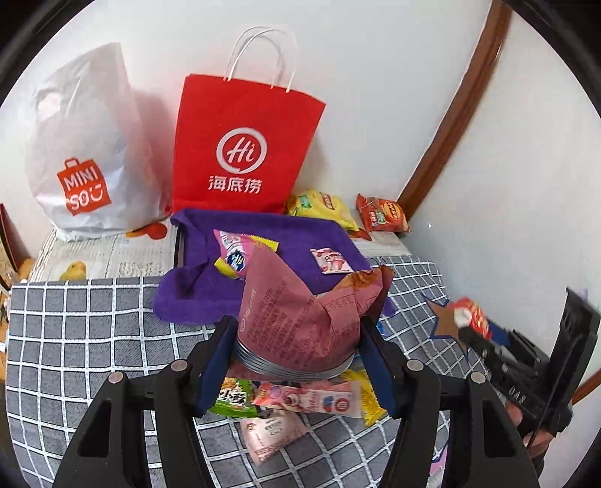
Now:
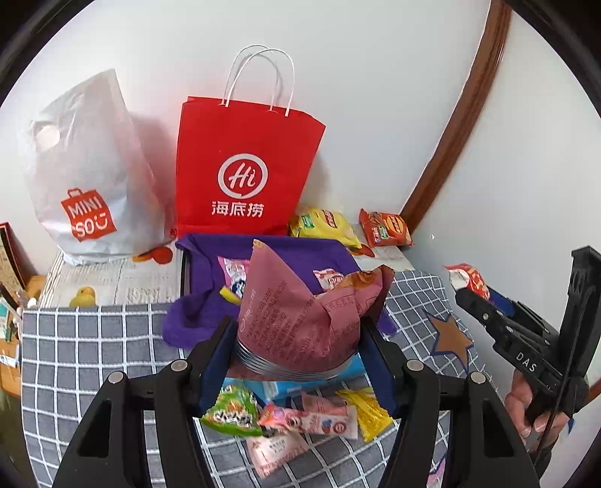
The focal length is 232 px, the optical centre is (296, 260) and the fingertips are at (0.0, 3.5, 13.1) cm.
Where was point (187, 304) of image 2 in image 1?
[180, 276]
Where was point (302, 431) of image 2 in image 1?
[300, 410]
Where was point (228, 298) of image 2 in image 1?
[223, 270]
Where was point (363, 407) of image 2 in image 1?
[365, 386]
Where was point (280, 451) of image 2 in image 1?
[277, 433]
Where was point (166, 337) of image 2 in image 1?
[157, 311]
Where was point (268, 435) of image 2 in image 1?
[263, 416]
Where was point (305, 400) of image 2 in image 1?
[303, 381]
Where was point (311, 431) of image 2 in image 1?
[310, 410]
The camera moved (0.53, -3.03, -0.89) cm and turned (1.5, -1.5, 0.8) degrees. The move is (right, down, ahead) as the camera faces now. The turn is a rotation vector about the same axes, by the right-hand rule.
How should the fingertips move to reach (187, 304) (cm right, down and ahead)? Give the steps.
In image 1: (180, 276)
Lens distortion: too large to triangulate
Depth by eye ≈ 29.5 cm
Right of the camera ≈ -15.3 cm
Down from the camera ≈ 6.2 cm
Offset = (right, down, depth) − fingertips = (-15.3, 6.2, 29.5) − (0.0, 3.5, 13.1) = (-15.3, 2.7, 16.4) cm
Would closing now pinch that exact spot? no
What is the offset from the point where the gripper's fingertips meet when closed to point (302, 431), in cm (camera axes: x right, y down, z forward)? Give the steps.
In image 1: (300, 410)
Lens distortion: too large to triangulate
Depth by eye ≈ 20.0 cm
Right of the camera ≈ 0.6 cm
Down from the camera ≈ 18.4 cm
Offset = (right, down, depth) − fingertips = (0.6, 18.4, 20.0) − (0.0, 3.5, 13.1) = (0.6, 14.9, 6.9) cm
Would closing now pinch that exact spot? no
